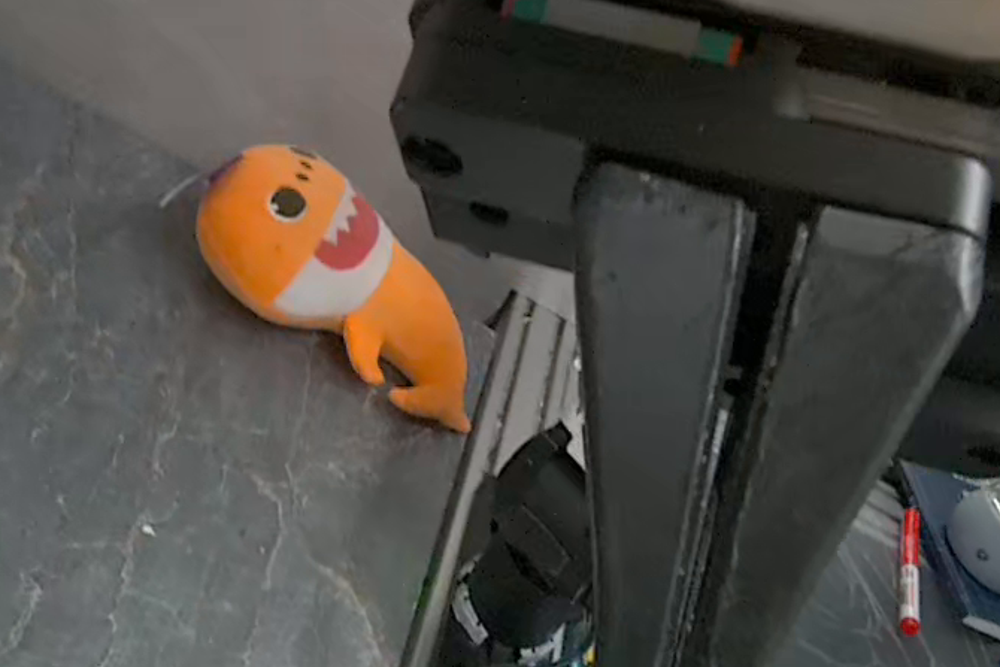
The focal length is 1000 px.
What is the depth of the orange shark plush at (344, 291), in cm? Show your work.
Actual span ≈ 22.0 cm
Edges: (222, 169), (466, 413)
Apparent span = √((466 - 222)² + (413 - 169)²) = 345 px
Depth = focal length × actual span / apparent span = 1000 × 22.0 / 345 = 63.8 cm
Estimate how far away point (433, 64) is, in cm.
11.8
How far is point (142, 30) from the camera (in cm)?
78.6
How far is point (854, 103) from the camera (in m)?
0.121
